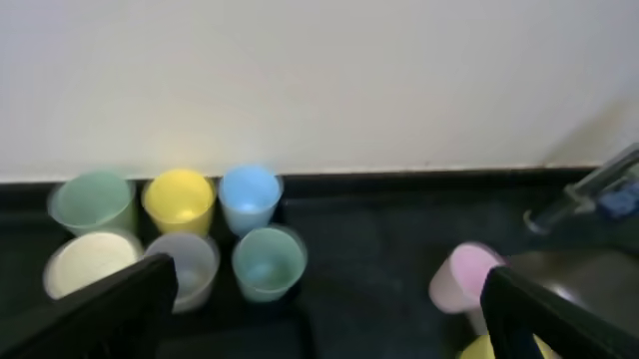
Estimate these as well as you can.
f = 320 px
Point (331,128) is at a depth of 42.1 cm.
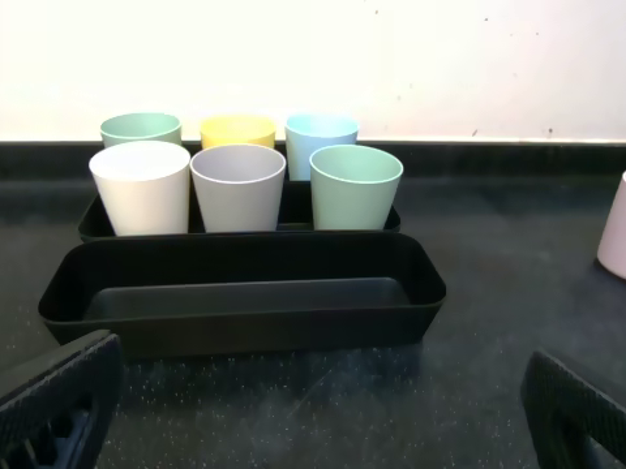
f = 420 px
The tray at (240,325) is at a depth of 25.8 cm.
